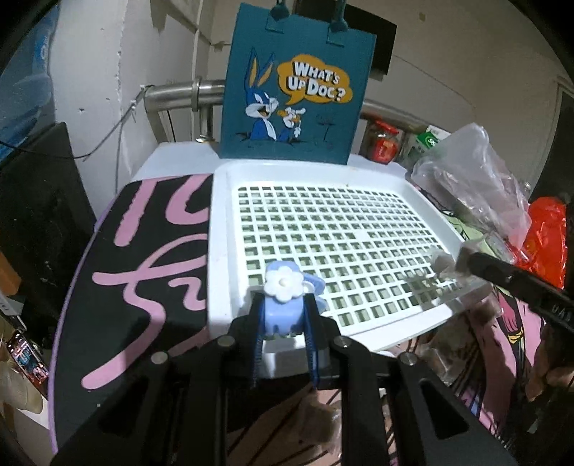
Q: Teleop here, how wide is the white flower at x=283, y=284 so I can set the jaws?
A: 2.0 cm
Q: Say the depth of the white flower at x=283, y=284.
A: 11.3 cm
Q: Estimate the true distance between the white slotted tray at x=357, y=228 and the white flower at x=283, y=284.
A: 16.6 cm
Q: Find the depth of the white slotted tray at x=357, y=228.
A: 24.9 cm
